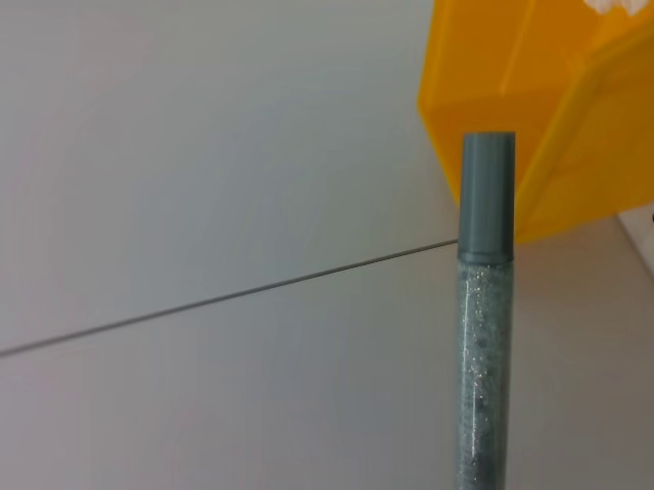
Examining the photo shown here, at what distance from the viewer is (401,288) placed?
1.437 feet

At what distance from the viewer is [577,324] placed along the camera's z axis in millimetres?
416

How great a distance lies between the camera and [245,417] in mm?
400

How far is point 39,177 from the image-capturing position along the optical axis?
1.679ft

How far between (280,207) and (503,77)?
186mm

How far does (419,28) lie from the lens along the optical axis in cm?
57.1

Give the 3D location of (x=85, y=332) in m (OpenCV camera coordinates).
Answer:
(-0.164, 0.060, 0.439)

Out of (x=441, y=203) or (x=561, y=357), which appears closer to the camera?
(x=561, y=357)

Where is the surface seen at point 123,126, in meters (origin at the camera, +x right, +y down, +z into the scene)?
(-0.167, -0.103, 0.534)

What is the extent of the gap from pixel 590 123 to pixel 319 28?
1.161ft

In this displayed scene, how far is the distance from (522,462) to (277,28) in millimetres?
425

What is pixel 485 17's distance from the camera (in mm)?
386

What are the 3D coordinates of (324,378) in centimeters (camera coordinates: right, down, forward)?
(0.3, 8.6, 40.9)

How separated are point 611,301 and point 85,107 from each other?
0.448m

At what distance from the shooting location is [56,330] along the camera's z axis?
441 millimetres

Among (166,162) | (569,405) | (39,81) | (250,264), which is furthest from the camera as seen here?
(39,81)

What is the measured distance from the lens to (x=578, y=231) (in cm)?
45.2

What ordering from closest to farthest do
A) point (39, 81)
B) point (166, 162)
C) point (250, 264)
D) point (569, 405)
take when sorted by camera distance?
point (569, 405), point (250, 264), point (166, 162), point (39, 81)

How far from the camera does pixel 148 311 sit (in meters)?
0.443

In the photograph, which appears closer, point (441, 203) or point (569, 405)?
point (569, 405)

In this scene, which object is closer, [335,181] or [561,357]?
[561,357]

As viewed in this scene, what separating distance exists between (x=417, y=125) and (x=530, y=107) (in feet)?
0.322
